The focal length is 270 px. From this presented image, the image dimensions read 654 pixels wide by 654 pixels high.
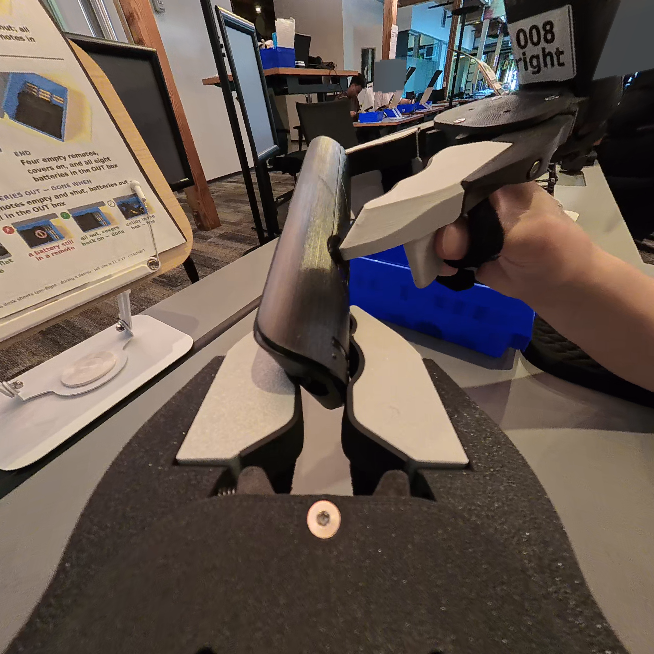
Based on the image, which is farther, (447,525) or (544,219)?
(544,219)

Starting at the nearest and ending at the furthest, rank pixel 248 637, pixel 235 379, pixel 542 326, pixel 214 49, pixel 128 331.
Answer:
pixel 248 637
pixel 235 379
pixel 542 326
pixel 128 331
pixel 214 49

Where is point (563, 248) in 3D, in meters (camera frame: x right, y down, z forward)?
(0.148, -0.049, 0.172)

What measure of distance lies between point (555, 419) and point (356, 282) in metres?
0.278

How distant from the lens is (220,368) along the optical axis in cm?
8.8

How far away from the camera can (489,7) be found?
4.659 metres

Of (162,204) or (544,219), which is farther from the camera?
(162,204)

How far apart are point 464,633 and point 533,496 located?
3.2cm

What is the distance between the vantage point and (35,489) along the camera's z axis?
0.260 m

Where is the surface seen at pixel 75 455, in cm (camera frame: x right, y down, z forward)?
(-26.0, 13.3, 28.4)

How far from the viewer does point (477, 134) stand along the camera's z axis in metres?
0.147

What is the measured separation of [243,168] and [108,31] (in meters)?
3.177

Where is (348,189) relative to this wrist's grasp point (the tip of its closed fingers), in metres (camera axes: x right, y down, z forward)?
(0.013, -0.073, 0.016)

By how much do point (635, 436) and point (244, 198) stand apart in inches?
171.83

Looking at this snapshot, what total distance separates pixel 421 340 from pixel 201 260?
7.767ft

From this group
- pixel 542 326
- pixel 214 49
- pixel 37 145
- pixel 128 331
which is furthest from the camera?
pixel 214 49

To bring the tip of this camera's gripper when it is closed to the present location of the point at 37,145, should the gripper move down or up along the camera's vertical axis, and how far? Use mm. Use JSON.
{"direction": "up", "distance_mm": 157}

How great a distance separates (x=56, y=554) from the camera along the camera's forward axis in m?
0.220

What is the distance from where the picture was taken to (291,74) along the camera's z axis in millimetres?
1874

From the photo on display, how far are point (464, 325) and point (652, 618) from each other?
0.258 meters

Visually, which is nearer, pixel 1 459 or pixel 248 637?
pixel 248 637

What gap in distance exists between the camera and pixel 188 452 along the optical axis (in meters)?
0.064

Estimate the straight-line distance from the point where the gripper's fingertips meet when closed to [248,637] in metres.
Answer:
0.119

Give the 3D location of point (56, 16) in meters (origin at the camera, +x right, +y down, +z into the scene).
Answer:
(-2.465, -2.827, 2.496)

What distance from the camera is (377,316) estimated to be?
0.429 metres

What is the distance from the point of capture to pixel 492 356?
35.6 cm

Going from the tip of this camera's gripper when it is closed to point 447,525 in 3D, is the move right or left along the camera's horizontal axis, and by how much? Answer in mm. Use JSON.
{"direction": "right", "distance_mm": 22}
